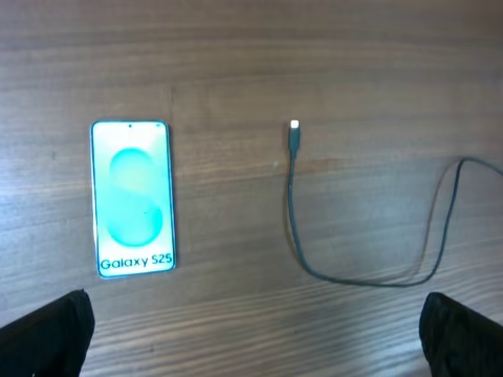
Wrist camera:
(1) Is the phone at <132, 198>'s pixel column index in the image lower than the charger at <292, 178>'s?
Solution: yes
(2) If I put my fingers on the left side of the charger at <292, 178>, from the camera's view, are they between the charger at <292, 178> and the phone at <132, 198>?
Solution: yes
